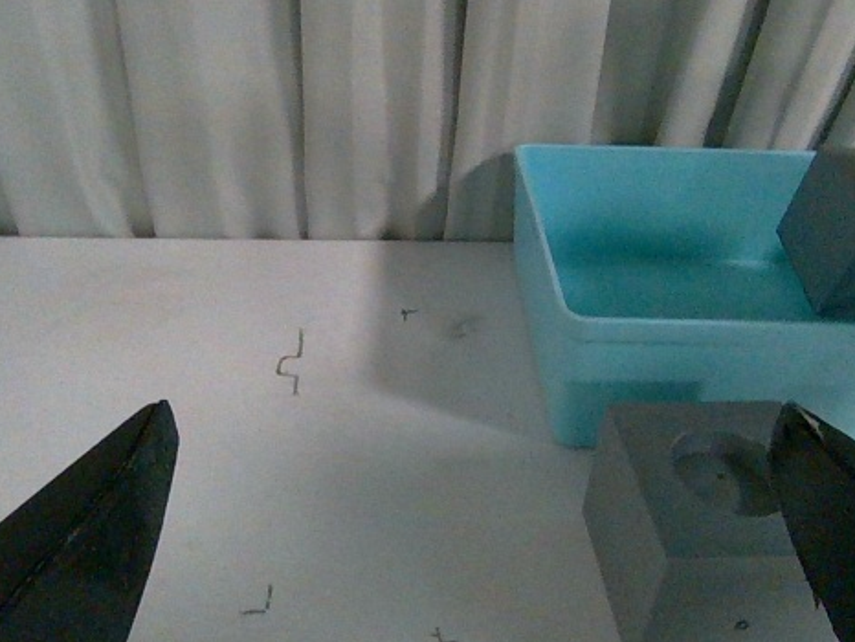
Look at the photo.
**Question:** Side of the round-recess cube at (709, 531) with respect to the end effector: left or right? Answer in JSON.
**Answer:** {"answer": "right"}

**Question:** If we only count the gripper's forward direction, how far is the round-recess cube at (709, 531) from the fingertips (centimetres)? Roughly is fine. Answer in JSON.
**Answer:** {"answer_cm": 12}

